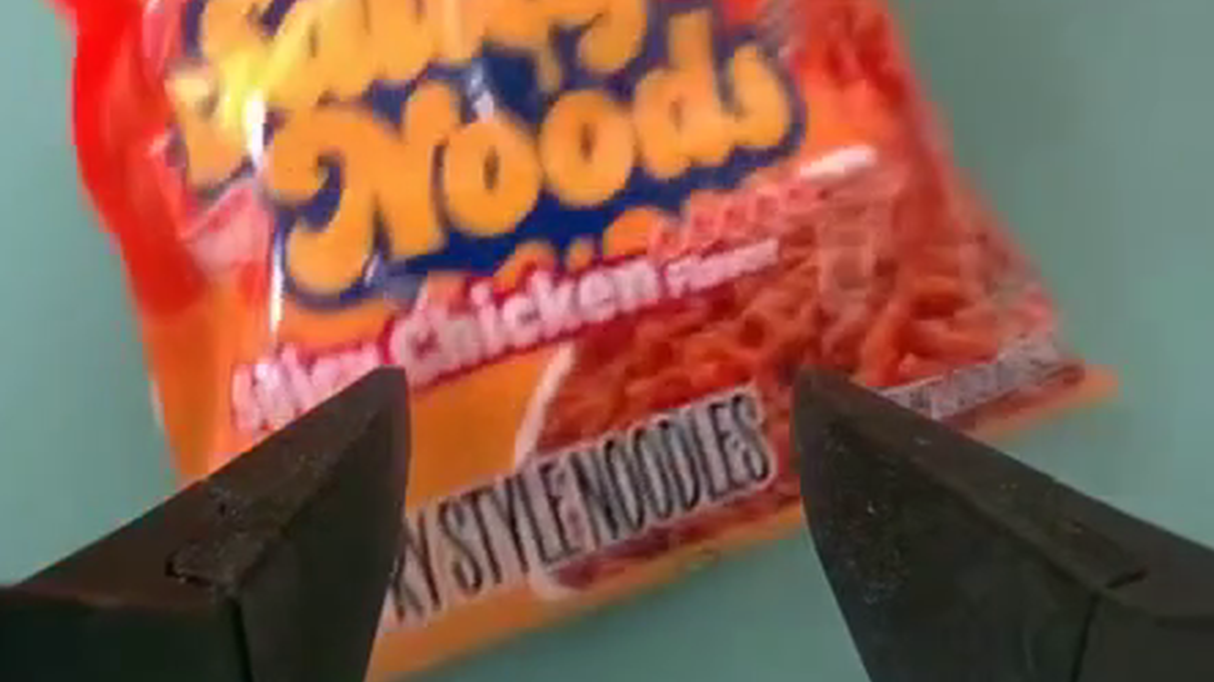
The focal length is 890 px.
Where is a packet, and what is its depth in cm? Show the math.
Position in the image: (505, 132)
Opposite edges: (141, 309), (896, 37)
Size in the image = √((896 - 141)² + (309 - 37)²) = 803 px
Physical size ≈ 11.3 cm
Depth = focal length × physical size / size in the image = 890 × 11.3 / 803 = 12.5 cm
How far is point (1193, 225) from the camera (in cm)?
17.1
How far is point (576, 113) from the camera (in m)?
0.12
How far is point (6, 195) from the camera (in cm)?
15.4
